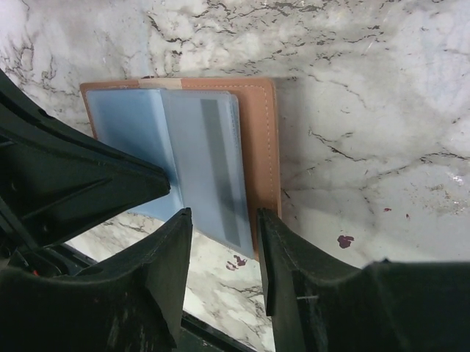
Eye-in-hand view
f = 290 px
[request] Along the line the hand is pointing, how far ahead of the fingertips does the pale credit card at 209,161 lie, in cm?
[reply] About 2.7 centimetres.
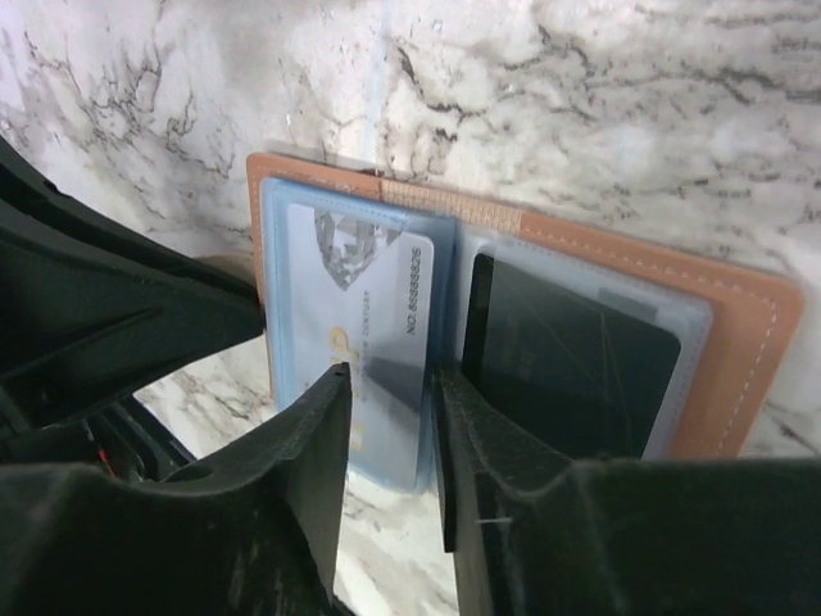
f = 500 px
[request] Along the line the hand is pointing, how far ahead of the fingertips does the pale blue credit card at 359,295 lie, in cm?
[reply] About 1.8 centimetres.
